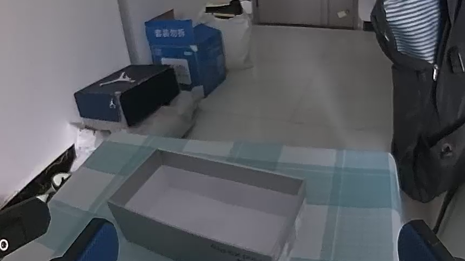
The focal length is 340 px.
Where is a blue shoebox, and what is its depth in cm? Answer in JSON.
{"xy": [180, 44], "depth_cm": 145.8}
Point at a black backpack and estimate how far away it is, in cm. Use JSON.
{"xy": [442, 64], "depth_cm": 43.4}
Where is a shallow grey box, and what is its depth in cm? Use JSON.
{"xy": [222, 218], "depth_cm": 36.2}
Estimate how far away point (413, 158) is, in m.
0.53
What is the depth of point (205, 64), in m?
1.53
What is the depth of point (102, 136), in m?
1.13
